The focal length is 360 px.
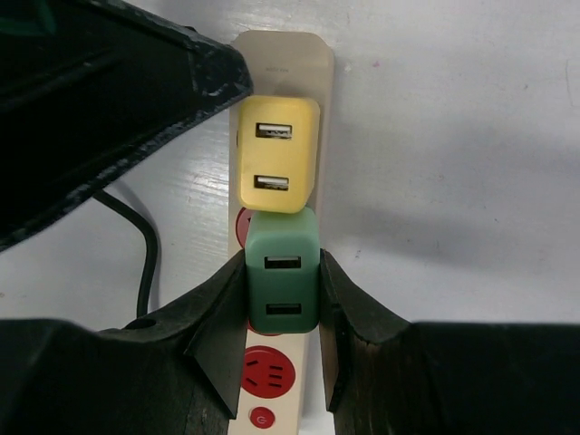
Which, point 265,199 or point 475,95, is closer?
point 265,199

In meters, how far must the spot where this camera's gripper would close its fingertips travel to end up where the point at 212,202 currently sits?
0.081

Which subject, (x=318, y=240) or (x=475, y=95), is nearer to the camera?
(x=318, y=240)

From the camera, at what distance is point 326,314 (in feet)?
0.268

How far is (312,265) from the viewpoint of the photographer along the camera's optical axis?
123mm

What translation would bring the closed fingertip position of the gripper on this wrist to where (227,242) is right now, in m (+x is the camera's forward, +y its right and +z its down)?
(0.069, -0.038, -0.002)

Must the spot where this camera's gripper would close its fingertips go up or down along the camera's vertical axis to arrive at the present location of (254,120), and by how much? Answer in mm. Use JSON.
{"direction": "up", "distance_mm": 50}

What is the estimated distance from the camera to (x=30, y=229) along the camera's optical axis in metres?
0.077

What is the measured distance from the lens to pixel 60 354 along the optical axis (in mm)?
33

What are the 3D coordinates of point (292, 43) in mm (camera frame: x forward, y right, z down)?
(152, -2, -74)

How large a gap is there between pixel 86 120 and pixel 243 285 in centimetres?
6.1

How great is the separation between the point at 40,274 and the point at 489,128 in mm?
299

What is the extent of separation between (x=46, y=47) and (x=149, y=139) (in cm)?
2.8

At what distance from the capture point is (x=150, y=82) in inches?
3.47

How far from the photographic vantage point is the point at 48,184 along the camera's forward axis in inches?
3.25

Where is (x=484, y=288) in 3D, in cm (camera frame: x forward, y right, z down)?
(20.3, 10.8, 4.2)

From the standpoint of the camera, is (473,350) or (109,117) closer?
(473,350)

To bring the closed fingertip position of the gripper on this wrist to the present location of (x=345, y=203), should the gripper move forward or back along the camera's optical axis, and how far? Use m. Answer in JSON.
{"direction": "forward", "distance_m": 0.051}

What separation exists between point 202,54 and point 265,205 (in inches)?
2.07

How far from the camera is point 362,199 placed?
0.198 metres

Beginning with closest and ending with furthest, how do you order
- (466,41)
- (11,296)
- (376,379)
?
(376,379) → (466,41) → (11,296)

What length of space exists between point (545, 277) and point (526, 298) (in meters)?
0.016

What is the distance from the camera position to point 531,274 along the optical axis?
19.7 cm

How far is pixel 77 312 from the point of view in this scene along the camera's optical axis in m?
0.254

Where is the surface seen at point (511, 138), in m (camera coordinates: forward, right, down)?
(0.177, 0.107, -0.039)

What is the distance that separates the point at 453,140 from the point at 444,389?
6.78 inches

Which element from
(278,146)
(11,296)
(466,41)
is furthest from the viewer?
(11,296)
